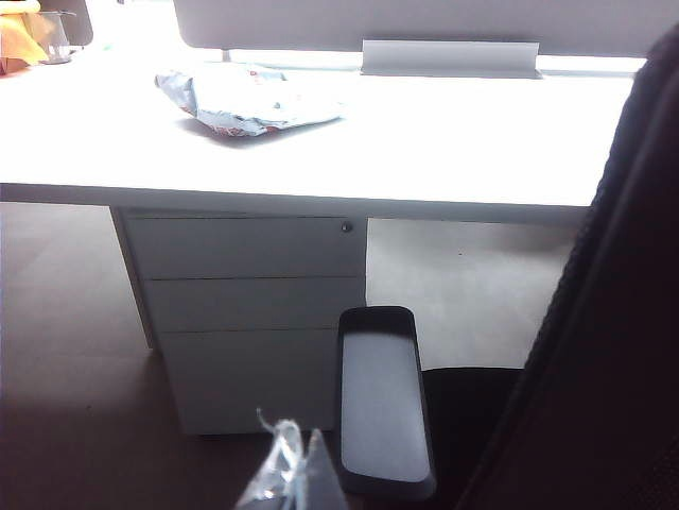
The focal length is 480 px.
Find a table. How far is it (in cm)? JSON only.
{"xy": [446, 139], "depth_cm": 66.8}
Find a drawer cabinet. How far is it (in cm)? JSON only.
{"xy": [249, 308], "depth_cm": 87.6}
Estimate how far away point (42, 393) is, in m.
1.17
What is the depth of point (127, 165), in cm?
58.0
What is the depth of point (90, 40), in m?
1.10
